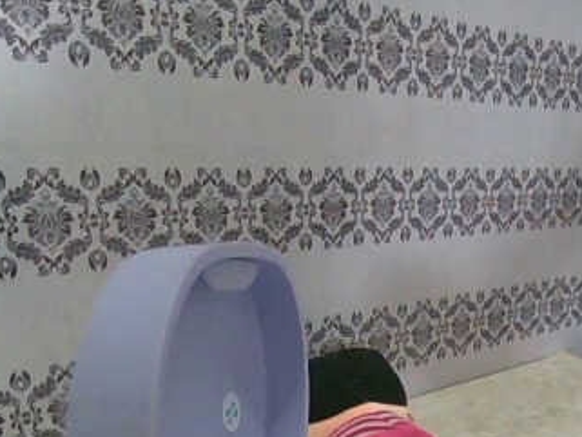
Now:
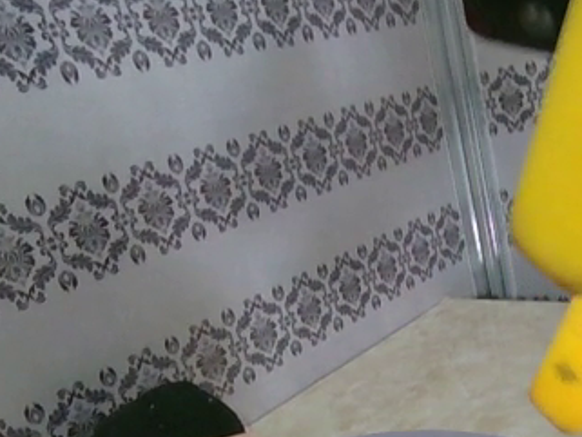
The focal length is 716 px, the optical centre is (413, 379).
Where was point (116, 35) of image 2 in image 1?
[404, 63]
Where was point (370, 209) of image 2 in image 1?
[532, 257]
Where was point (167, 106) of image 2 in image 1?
[418, 128]
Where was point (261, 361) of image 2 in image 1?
[413, 355]
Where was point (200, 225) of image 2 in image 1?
[409, 229]
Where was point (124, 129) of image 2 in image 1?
[383, 137]
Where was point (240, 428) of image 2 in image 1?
[404, 402]
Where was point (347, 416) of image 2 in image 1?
[476, 422]
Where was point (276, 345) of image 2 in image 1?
[428, 346]
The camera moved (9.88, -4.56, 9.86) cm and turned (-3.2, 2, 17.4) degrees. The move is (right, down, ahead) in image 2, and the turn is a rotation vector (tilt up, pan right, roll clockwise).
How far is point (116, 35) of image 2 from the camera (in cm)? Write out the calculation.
Match in image 1: (404, 63)
Lens distortion: small
With the camera's turn undone = (404, 63) rotated by (3.2, -2, -17.4) degrees = (276, 35)
Shift in x = 276 − 116 = 160 px
Pixels from centre = 276 − 413 = -137 px
Depth = (focal length × move right − pixels from centre × move ahead) ÷ shift = (716 × 9.88 − (-137) × 9.86) ÷ 160 = (7074.08 − (-1350.82)) ÷ 160 = 8424.9 ÷ 160 = 52.7 cm
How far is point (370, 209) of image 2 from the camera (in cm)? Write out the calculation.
Match in image 1: (532, 257)
Lens distortion: small
With the camera's turn undone = (532, 257) rotated by (3.2, -2, -17.4) degrees = (460, 190)
Shift in x = 460 − 370 = 90 px
Pixels from centre = 460 − 413 = 47 px
Depth = (focal length × move right − pixels from centre × move ahead) ÷ shift = (716 × 9.88 − 47 × 9.86) ÷ 90 = (7074.08 − 463.42) ÷ 90 = 6610.66 ÷ 90 = 73.5 cm
